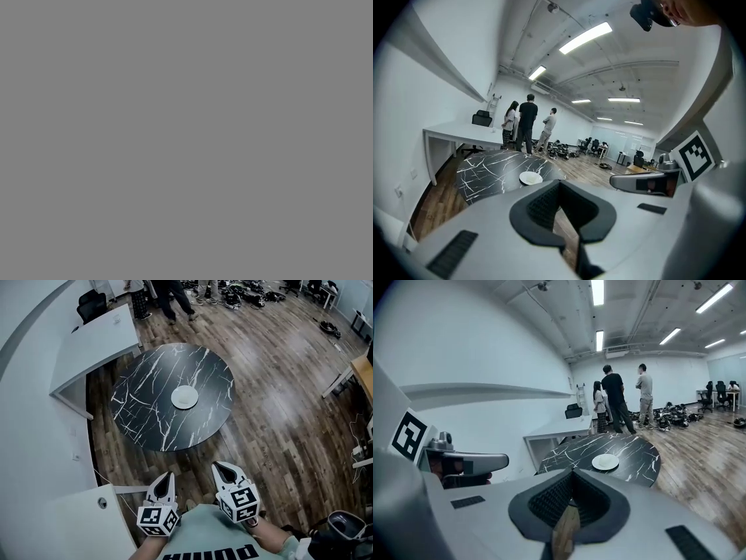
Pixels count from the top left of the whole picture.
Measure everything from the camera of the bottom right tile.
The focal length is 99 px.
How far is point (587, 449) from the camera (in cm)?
74.2
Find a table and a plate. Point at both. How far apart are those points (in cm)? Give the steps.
Table: at (640, 452), depth: about 53.6 cm
Plate: at (606, 462), depth: about 53.4 cm
Offset across the image: about 23.3 cm
Depth offset = 53.6 - 53.4 = 0.2 cm
Total distance = sqrt(offset across the image^2 + depth offset^2) = sqrt(23.3^2 + 0.2^2) = 23.3 cm
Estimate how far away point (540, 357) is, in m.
1.992
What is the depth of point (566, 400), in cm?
357.8
